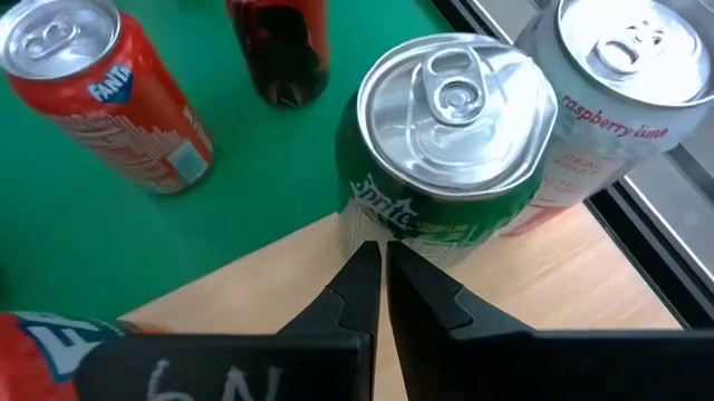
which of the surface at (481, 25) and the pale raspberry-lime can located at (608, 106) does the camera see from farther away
the surface at (481, 25)
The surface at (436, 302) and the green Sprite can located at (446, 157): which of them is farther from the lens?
the green Sprite can located at (446, 157)
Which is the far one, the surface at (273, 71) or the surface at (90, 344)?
the surface at (273, 71)
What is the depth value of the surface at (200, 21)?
~326 mm
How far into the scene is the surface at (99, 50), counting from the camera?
~162 mm
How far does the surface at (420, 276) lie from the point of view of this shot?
~80 mm
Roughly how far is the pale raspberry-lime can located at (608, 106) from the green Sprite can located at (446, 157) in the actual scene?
~58 mm
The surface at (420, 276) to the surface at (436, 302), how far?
~12 mm
